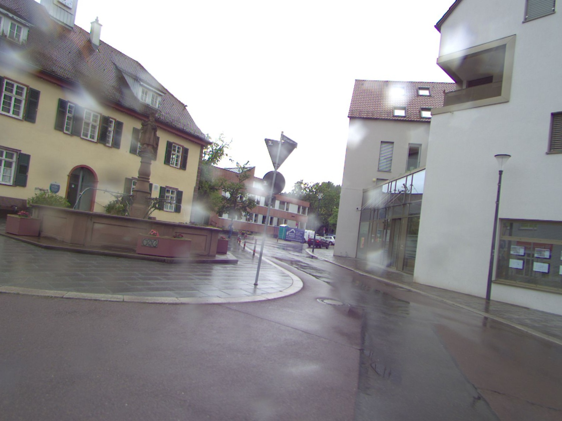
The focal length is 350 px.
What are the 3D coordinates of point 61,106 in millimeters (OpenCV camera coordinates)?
(-11353, -5184, 18001)

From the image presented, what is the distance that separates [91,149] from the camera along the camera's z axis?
19.5m

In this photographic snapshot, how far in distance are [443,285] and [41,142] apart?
19.8 m

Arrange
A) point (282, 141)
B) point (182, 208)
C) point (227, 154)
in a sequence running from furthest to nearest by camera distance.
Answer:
point (227, 154) > point (182, 208) > point (282, 141)

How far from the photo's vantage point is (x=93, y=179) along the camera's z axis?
2090 centimetres

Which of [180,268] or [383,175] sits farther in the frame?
[383,175]

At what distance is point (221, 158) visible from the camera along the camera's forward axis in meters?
36.8

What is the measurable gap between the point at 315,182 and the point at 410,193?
61080 millimetres

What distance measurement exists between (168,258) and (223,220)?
47.4m

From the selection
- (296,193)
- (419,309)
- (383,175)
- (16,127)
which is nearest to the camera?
(419,309)

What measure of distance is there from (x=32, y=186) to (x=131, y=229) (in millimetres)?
10843

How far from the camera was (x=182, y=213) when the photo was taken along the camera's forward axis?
25529 mm

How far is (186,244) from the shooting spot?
10.1 m

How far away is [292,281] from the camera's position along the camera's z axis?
32.3 feet

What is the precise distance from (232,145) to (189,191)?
1318cm

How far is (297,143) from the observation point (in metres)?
9.22

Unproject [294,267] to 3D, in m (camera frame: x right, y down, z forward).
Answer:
(0.58, 2.32, 14.45)

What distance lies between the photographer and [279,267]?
42.9 feet

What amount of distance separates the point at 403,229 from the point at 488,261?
618 cm

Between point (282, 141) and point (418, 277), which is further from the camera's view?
point (418, 277)

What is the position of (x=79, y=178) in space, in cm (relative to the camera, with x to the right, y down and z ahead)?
(-1199, -184, 2063)

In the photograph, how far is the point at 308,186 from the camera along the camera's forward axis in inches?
3124

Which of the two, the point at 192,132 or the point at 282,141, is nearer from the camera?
the point at 282,141
